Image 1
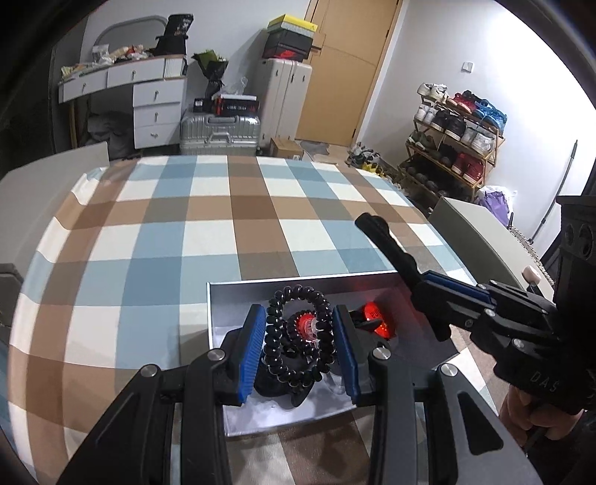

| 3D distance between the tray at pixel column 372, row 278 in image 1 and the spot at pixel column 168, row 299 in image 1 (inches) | 7.5 |
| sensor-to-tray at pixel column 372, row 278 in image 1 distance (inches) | 7.6 |
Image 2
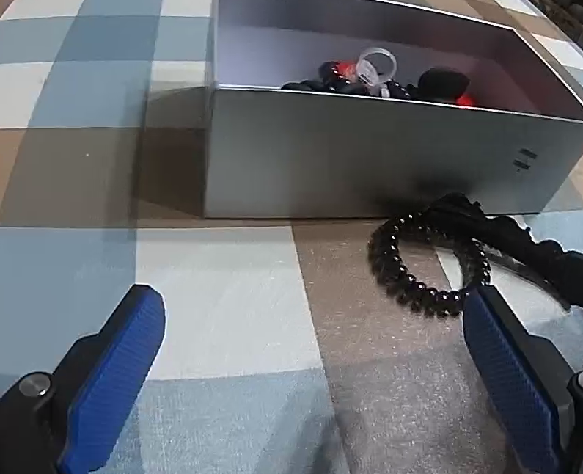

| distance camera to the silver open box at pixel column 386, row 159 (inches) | 6.8 |
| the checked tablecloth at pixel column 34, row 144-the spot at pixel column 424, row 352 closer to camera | spot at pixel column 424, row 352 |
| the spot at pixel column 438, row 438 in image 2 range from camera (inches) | 5.7 |
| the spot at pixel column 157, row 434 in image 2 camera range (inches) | 5.1 |
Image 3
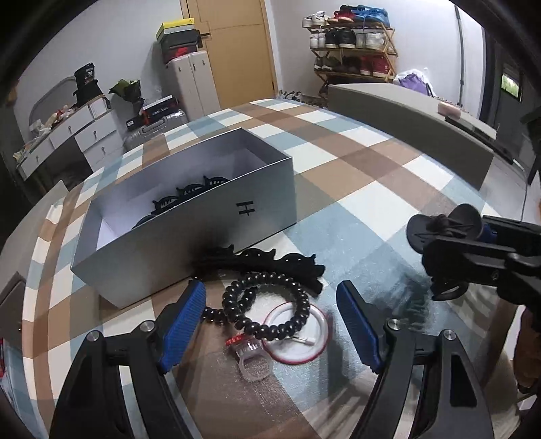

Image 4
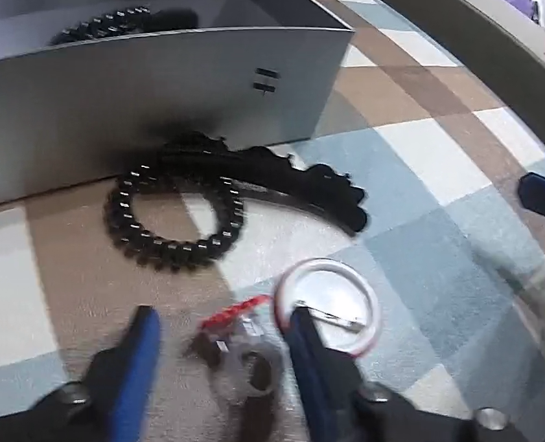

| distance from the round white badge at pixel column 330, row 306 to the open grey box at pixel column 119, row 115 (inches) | 4.1 |
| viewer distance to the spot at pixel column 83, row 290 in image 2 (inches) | 6.1 |
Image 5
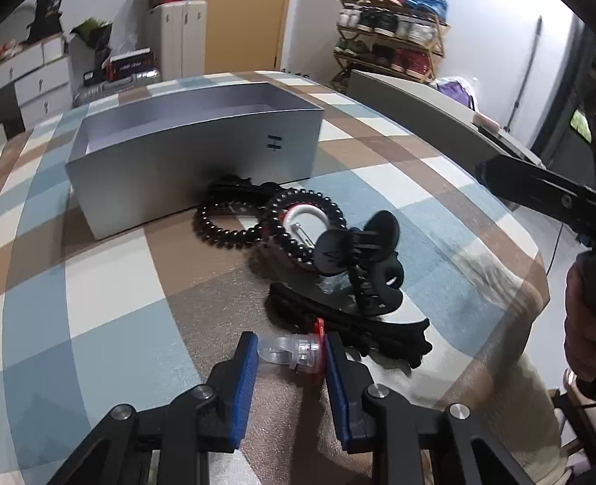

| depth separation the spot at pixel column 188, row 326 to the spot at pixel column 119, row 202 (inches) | 0.9 |
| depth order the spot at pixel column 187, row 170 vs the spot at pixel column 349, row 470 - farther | spot at pixel column 187, row 170 |
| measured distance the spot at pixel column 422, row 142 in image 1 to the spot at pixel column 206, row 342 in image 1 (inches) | 69.4 |
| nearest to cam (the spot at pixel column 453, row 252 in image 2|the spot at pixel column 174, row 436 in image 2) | spot at pixel column 174, row 436 in image 2 |
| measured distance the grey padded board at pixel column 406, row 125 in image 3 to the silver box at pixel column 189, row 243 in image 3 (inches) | 16.9 |
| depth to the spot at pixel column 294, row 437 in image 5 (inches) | 3.8 |
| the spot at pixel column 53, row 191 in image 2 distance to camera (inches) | 7.0 |
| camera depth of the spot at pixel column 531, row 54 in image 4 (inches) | 14.0 |
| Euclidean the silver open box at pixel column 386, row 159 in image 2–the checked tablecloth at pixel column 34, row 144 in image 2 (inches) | 6.5 |
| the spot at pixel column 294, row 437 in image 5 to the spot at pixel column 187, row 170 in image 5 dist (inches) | 6.5 |
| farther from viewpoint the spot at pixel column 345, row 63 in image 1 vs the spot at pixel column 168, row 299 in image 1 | spot at pixel column 345, row 63 in image 1 |
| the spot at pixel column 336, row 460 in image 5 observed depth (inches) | 3.5 |
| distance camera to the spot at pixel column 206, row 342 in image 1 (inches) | 6.9 |
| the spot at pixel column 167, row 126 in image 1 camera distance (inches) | 45.4 |
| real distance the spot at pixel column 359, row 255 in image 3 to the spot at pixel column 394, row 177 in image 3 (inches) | 5.1 |
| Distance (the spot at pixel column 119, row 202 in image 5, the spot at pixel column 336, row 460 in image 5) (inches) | 7.4 |
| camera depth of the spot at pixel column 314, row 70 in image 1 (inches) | 62.0 |
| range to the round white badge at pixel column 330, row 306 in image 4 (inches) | 5.7 |
